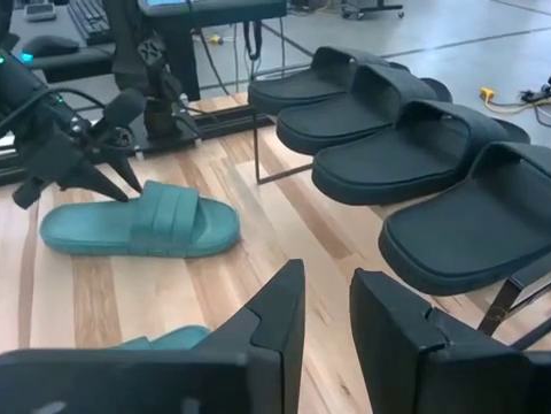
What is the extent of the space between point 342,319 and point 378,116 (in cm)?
23.2

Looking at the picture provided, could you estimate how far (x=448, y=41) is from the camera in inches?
145.04

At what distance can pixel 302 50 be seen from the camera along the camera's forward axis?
3598 millimetres

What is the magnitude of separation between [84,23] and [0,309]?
0.902 metres

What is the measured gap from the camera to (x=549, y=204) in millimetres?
291

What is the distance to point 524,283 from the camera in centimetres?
23.1

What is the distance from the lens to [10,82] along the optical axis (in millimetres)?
390

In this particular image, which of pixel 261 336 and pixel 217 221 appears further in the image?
pixel 217 221

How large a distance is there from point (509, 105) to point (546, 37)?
1.892m

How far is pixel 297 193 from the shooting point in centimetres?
59.6

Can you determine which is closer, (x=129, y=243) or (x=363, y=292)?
(x=363, y=292)

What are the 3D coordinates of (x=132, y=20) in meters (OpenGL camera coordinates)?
(-0.213, 0.278, -0.563)

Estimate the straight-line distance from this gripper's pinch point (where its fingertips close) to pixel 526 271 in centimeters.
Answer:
20.1

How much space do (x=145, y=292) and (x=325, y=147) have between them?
0.902 ft

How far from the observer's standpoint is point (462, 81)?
294.9 cm

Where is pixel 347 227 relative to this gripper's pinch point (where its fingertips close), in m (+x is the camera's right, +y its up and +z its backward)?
(0.088, -0.010, -0.425)

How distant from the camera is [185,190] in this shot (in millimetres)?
526

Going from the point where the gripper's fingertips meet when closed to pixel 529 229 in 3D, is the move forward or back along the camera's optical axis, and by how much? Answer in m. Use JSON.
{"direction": "forward", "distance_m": 0.163}

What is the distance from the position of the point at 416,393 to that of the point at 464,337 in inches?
0.49

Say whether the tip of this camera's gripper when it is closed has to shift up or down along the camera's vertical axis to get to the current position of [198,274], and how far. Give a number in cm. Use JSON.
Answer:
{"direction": "down", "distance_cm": 6.6}

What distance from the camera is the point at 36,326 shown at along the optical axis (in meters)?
0.425

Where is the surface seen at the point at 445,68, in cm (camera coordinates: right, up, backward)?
(147.7, 119.8, -315.1)

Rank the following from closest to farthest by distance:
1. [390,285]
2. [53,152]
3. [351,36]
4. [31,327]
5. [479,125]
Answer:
[390,285] → [479,125] → [53,152] → [31,327] → [351,36]

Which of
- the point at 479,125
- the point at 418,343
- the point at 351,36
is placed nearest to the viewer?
the point at 418,343

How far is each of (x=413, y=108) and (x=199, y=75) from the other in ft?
2.750

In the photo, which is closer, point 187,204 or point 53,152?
point 53,152

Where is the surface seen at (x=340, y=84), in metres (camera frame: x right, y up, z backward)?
(0.085, 0.160, -0.483)
